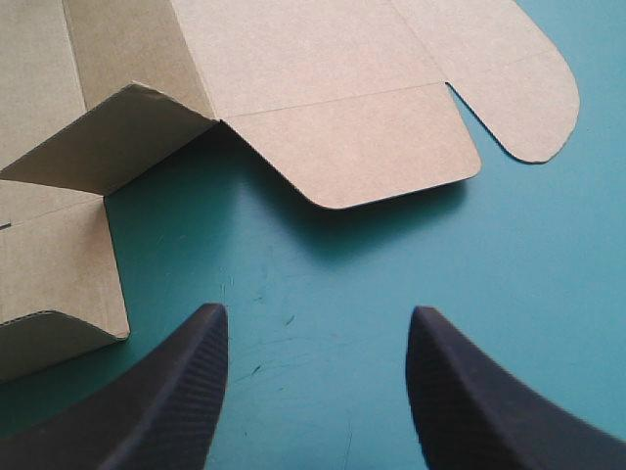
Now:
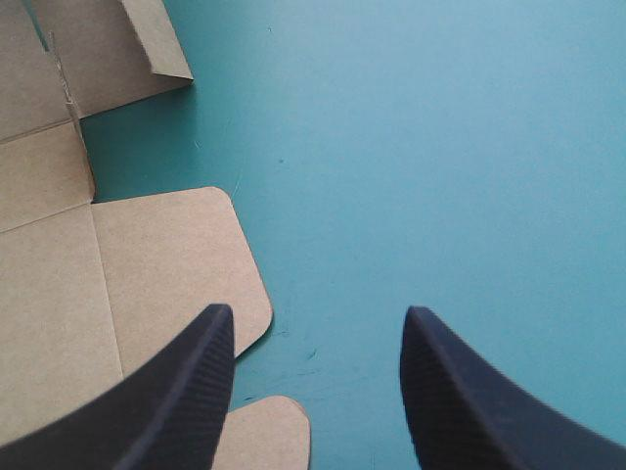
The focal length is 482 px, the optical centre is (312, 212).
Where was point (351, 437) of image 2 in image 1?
[328, 403]
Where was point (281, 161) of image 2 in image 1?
hidden
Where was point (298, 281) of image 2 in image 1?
[276, 246]
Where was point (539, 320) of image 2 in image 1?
[520, 286]
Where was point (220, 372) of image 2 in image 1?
on the gripper
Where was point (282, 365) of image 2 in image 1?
[257, 332]
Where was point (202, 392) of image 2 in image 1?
on the gripper
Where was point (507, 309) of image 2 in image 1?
[488, 275]
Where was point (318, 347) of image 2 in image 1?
[295, 313]
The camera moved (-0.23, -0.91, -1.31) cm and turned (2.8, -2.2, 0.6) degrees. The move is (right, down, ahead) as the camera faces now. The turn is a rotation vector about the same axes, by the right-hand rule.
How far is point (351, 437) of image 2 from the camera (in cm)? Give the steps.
Same point in image 1: (328, 403)
Lens distortion: small
With the camera's turn undone = (328, 403) rotated by (-2.8, 2.2, -0.6) degrees = (349, 431)
Parallax in y = 431 - 437 = -6 px, too small to triangulate
Depth ~ 27.0 cm
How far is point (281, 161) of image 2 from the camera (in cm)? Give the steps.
Same point in image 1: hidden, so can't triangulate
Depth ~ 38.6 cm
